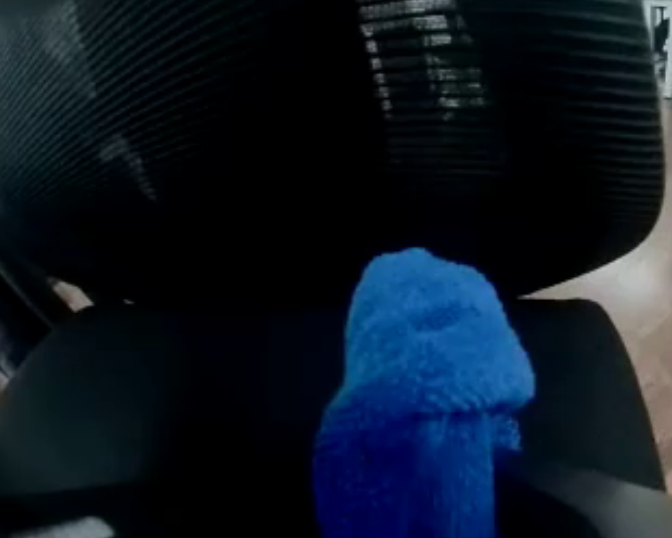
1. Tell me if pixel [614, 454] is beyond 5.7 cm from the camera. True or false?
True.
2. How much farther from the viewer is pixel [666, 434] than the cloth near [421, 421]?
~31.7 cm.
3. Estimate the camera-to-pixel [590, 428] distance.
~9.0 cm.
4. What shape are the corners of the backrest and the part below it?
The corners are rounded.
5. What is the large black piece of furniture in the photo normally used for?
It is normally used for sitting on.
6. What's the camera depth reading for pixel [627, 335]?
~57.7 cm.
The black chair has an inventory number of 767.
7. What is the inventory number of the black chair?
767
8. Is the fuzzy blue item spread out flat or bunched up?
It is bunched up rather than spread out flat.
